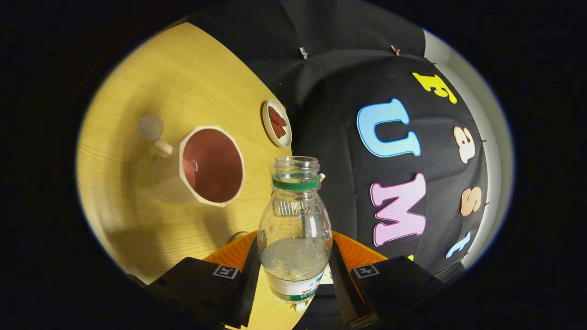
- what is distance of the bottle at x=295, y=229 to the camera
(Unit: centimeters) Digits only.
= 9.3
- What's the distance from my viewpoint to the surface at x=398, y=158, in centimeters? Digits only.
= 56.8
- Let me know the depth of the surface at x=383, y=223. (Unit: centimeters) Digits only.
= 56.3
